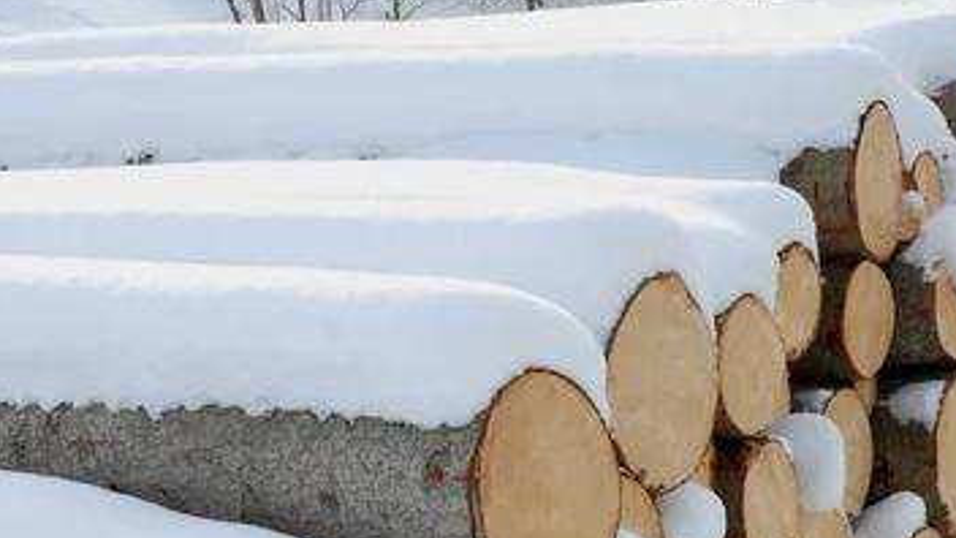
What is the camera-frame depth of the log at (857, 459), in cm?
362.1
